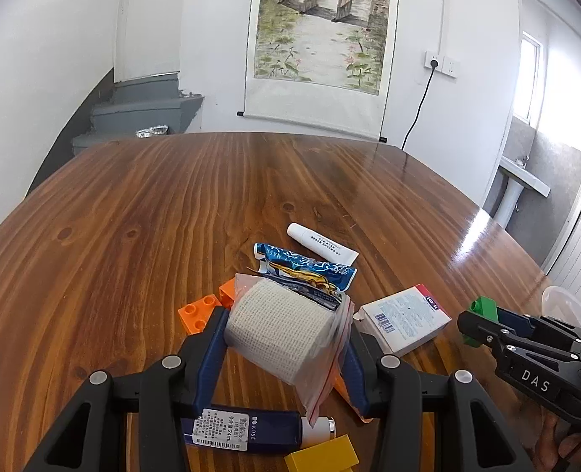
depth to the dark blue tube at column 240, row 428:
11 centimetres
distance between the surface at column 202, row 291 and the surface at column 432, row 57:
130 centimetres
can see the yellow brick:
yes
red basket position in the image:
not found
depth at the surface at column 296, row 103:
120 centimetres
